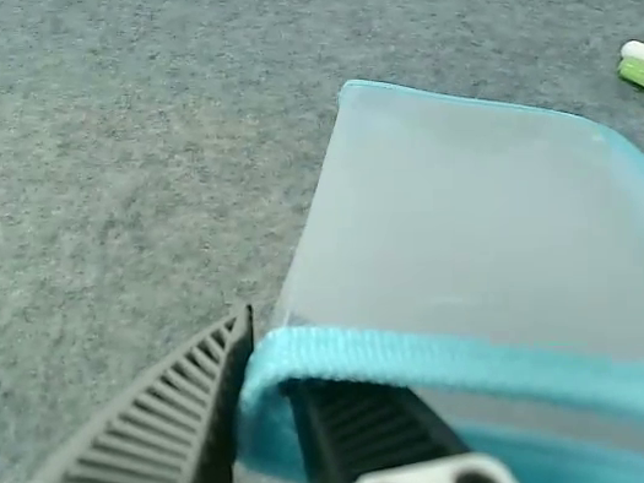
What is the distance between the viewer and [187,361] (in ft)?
0.348

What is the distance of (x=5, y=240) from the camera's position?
0.861 ft

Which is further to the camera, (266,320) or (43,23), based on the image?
(43,23)

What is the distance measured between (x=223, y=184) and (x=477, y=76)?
163 millimetres

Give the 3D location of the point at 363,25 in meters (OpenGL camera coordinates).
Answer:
(0.027, 0.143, -0.363)

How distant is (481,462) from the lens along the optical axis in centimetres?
7.7

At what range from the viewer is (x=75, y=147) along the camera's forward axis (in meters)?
0.300

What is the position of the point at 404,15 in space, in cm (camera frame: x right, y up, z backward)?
(5.5, 15.1, -36.9)

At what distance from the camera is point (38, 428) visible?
207 mm

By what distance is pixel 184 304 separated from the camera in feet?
0.778

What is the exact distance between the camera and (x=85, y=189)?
0.282 meters

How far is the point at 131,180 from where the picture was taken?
0.284 m

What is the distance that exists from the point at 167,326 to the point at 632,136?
0.251 m

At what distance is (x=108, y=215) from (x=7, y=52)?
172mm

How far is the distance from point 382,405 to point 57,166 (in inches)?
10.04

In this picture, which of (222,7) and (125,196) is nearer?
(125,196)

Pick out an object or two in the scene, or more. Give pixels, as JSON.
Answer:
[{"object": "pouch", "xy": [477, 216]}]

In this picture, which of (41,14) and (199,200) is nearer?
(199,200)
